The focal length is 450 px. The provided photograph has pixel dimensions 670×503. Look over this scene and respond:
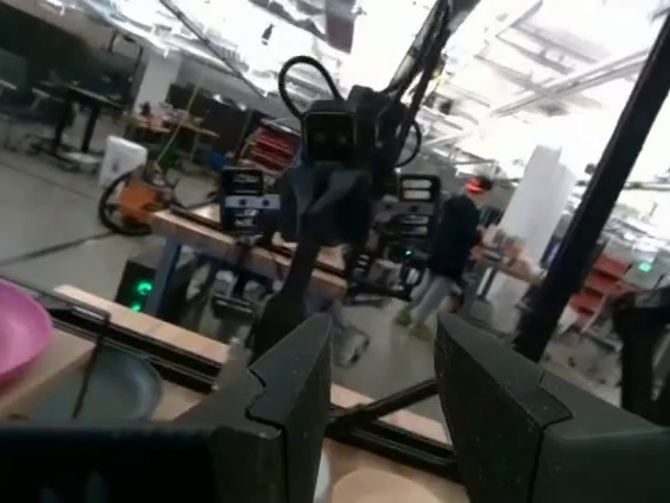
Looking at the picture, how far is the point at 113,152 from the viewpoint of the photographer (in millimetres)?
4772

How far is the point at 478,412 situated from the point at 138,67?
5.79m

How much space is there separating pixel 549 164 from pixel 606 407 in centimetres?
509.6

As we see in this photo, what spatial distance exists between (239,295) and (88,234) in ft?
5.58

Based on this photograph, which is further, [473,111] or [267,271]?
[473,111]

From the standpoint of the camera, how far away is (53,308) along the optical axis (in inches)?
29.16

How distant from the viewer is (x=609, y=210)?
2.046 ft

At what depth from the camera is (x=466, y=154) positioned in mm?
5244

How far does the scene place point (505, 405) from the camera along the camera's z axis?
0.220 feet

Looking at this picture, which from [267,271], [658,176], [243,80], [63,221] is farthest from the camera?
[243,80]

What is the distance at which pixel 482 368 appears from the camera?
75 mm

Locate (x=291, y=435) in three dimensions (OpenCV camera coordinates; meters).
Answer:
(-0.006, 0.024, 0.058)

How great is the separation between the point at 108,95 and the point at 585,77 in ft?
15.86

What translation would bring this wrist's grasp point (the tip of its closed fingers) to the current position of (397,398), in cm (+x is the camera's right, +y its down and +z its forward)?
(8.3, 20.7, 58.2)

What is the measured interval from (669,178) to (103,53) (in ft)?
19.72

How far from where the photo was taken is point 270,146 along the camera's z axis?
421.2 cm

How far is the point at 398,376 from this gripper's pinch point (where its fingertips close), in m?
3.32

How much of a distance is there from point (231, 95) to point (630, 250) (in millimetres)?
4702

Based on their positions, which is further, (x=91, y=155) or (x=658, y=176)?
(x=91, y=155)

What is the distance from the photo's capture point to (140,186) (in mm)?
4234

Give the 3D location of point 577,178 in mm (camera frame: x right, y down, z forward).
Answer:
(2446, -740, 4477)

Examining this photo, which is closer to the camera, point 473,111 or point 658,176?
point 658,176

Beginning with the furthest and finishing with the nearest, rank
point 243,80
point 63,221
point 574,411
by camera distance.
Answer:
point 243,80 > point 63,221 > point 574,411

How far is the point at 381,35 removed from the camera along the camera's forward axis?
14.968 ft

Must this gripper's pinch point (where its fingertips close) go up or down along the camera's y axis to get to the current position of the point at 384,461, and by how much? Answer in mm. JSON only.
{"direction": "down", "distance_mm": 304}

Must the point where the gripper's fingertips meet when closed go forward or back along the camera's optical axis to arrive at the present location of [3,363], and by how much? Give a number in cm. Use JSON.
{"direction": "forward", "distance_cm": 23.8}

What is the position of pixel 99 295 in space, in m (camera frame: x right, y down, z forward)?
(-1.443, 0.271, 2.800)
